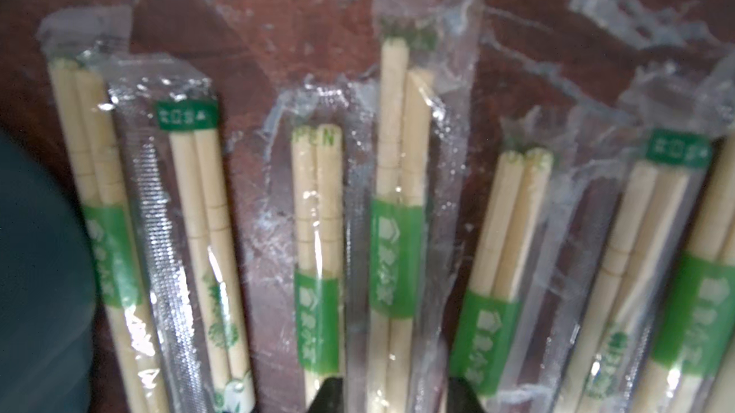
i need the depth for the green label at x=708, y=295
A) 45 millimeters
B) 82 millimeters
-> B)
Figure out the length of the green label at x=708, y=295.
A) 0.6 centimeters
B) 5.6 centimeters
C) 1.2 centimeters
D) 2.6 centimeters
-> D)
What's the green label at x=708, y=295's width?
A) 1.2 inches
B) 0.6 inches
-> B)
